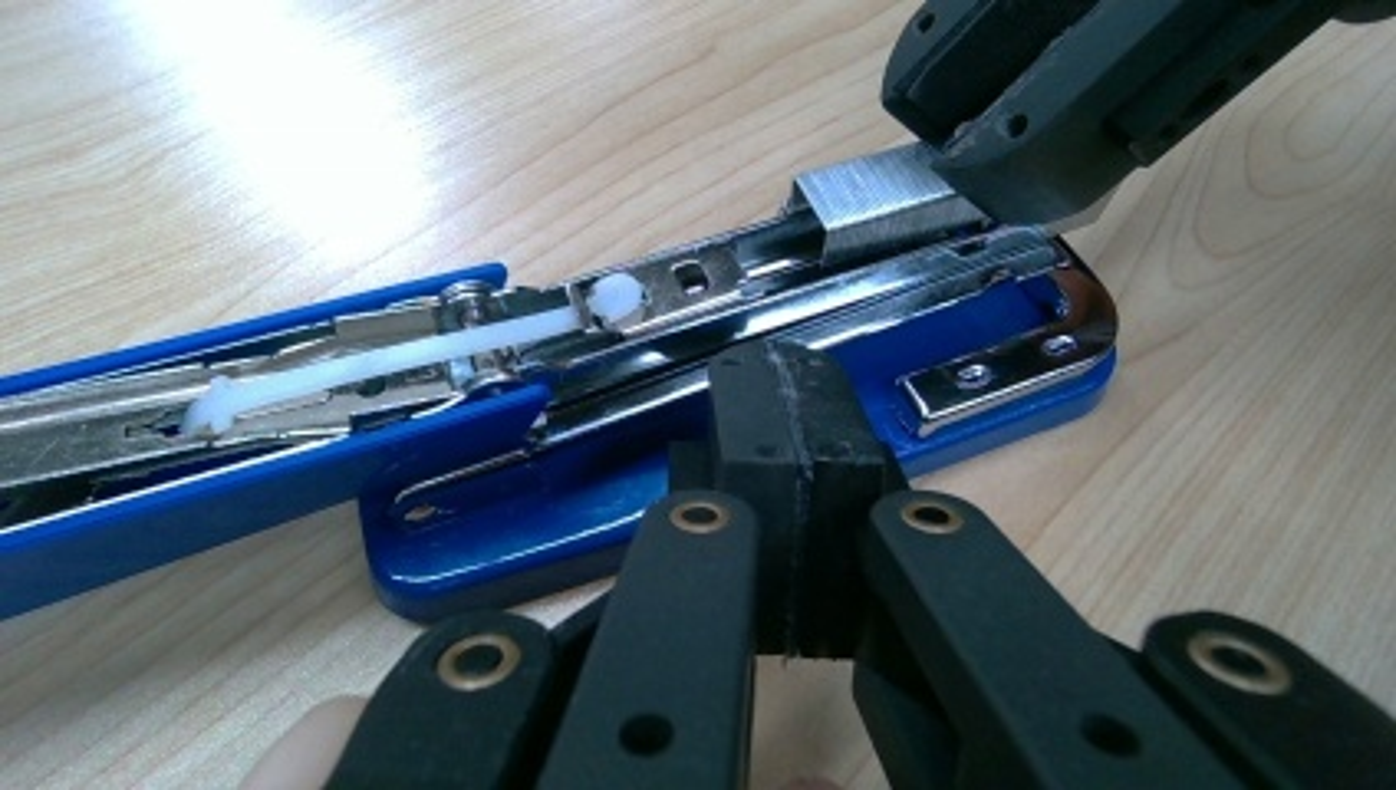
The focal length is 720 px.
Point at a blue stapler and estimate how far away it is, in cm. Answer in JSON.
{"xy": [469, 403], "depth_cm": 9.2}
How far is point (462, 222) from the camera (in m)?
0.15
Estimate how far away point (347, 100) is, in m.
0.18
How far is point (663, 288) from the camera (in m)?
0.10
